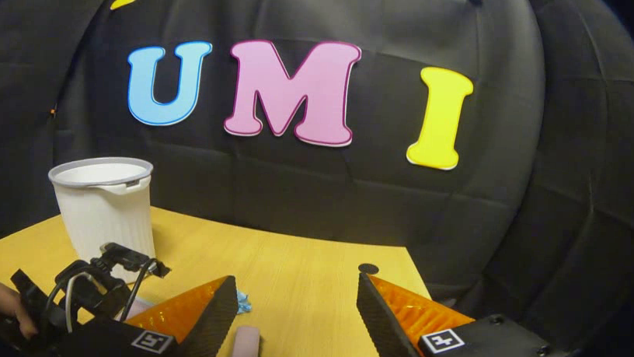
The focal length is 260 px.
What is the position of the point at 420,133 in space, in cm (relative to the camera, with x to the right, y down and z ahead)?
(24.7, -11.9, 54.3)

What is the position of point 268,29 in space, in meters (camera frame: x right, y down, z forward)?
(-0.112, -0.417, 0.499)

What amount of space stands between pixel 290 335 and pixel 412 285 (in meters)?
0.305

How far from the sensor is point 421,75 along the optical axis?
504 millimetres

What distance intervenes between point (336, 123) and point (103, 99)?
788 millimetres

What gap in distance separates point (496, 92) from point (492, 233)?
0.464 m

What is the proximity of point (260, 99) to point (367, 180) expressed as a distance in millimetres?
336

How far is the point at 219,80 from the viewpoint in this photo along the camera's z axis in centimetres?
54.5

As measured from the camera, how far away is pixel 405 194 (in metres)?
0.593

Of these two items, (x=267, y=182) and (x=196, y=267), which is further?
(x=267, y=182)

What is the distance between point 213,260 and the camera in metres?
0.480

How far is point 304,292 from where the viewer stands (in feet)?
1.408

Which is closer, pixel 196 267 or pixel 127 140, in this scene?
pixel 196 267

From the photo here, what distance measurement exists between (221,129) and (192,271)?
0.390m

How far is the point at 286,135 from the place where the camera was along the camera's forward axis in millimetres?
572

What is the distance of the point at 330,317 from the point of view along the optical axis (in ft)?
1.195

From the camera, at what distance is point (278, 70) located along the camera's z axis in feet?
1.722

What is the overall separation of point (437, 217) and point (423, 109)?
31.9cm

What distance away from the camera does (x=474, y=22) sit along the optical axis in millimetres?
452

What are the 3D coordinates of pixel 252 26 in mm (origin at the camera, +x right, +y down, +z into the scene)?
(-155, -437, 499)
